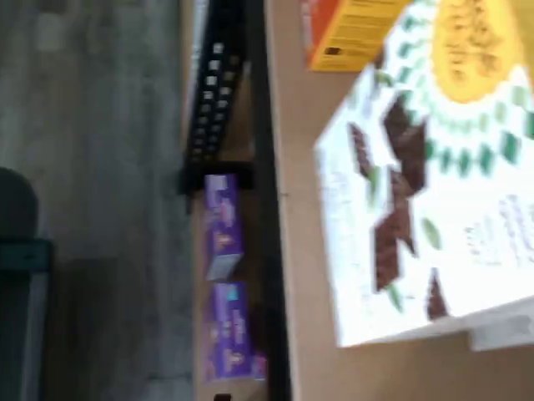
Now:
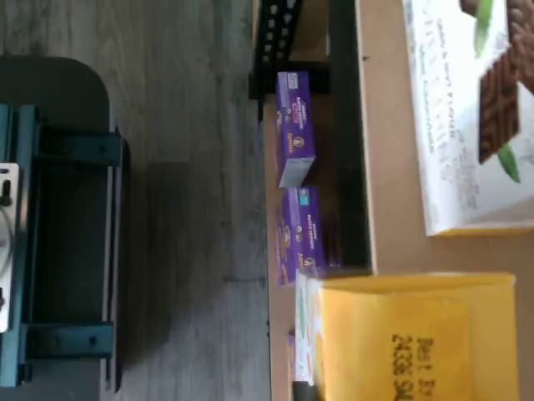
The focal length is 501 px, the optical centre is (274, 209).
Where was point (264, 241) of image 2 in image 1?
[191, 335]
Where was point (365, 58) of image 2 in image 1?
[284, 195]
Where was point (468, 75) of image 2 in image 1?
[363, 223]
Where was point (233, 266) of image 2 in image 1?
[158, 363]
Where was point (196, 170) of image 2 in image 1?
[123, 264]
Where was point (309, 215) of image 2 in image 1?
[236, 310]
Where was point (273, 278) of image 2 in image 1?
[200, 374]
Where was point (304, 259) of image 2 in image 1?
[232, 354]
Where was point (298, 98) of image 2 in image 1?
[226, 198]
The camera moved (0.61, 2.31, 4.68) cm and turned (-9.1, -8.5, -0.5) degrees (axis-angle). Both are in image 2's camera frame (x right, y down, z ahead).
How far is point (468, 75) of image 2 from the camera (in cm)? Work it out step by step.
Match in image 1: (363, 223)
Lens distortion: small
Without the rotation = (363, 223) rotated by (9.1, 8.5, 0.5) degrees = (444, 143)
Parallax in y = 143 - 75 = 68 px
Pixels from centre = 143 - 209 = -66 px
Depth = (focal length · move down - pixels from centre · move ahead) / parallax = (501 · 2.31 - (-66) · 4.68) / 68 = (1157.31 - (-308.88)) / 68 = 1466.19 / 68 = 21.6 cm
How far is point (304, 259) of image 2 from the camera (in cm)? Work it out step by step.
Match in image 1: (232, 354)
Lens distortion: small
Without the rotation = (232, 354) rotated by (9.1, 8.5, 0.5) degrees = (306, 271)
Parallax in y = 271 - 259 = 12 px
Pixels from centre = 271 - 209 = 62 px
Depth = (focal length · move down - pixels from centre · move ahead) / parallax = (501 · 2.31 - 62 · 4.68) / 12 = (1157.31 - 290.16) / 12 = 867.15 / 12 = 72.3 cm
